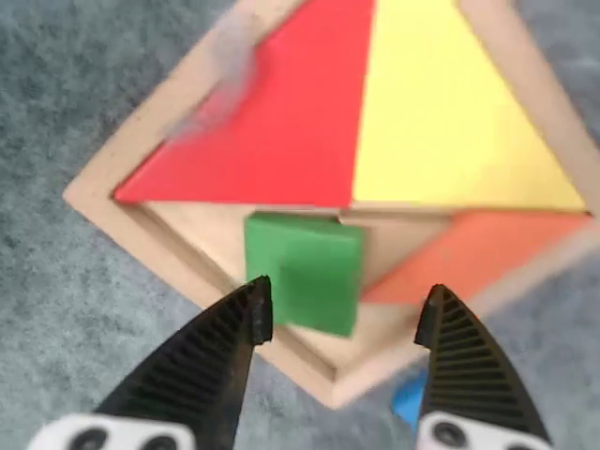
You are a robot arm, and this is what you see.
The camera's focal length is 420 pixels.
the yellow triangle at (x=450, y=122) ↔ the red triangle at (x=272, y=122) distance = 0.047 metres
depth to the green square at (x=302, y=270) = 0.128 metres
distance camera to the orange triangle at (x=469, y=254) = 0.131 metres
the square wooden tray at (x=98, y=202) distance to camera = 0.124 metres
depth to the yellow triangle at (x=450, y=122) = 0.113 metres
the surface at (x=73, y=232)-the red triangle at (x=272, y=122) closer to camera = the red triangle at (x=272, y=122)
